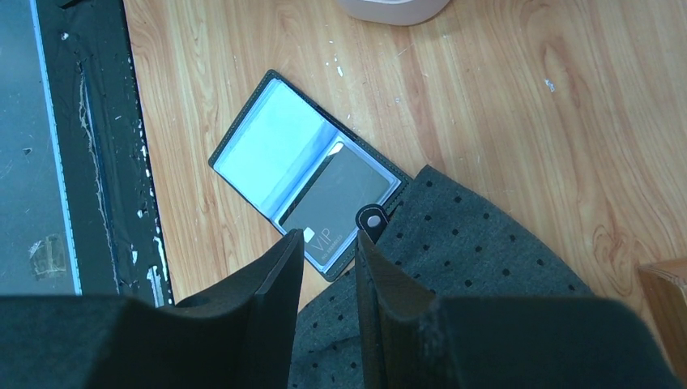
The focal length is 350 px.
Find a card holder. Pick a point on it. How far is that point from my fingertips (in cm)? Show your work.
Where the fingertips would meet: at (326, 238), depth ~ 14.9 cm
Card holder: at (294, 161), depth ~ 28.6 cm
Forward = object depth - fingertip depth = 28.6 - 14.9 = 13.7 cm
Right of the fingertips ~ -3.2 cm
Down from the fingertips ~ -4.5 cm
Distance = sqrt(forward**2 + right**2 + down**2) = sqrt(13.7**2 + (-3.2)**2 + (-4.5)**2) = 14.8 cm
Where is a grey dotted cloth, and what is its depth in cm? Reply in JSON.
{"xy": [456, 243], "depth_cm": 23.5}
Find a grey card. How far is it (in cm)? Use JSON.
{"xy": [347, 185], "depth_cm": 27.1}
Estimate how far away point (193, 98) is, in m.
0.331
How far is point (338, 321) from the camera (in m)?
0.251
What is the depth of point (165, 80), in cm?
34.2
